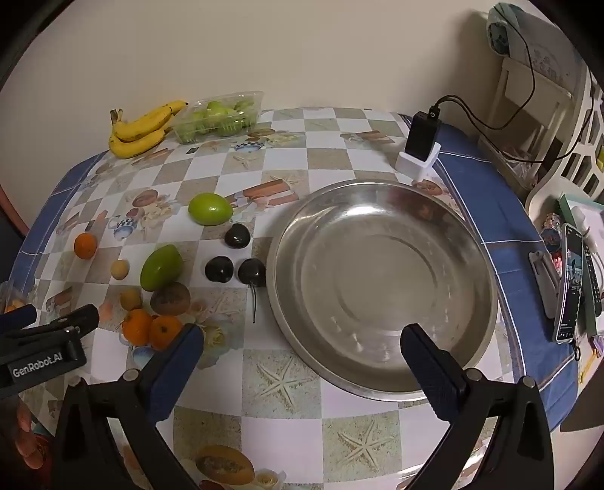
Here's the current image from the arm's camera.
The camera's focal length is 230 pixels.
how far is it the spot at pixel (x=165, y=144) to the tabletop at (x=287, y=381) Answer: 51.5cm.
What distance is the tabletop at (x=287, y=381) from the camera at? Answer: 17.4cm.
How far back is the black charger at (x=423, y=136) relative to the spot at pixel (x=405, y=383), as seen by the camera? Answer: 10.8cm.
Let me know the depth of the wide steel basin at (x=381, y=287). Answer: 21.8cm.
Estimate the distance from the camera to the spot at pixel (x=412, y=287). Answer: 21.7cm.
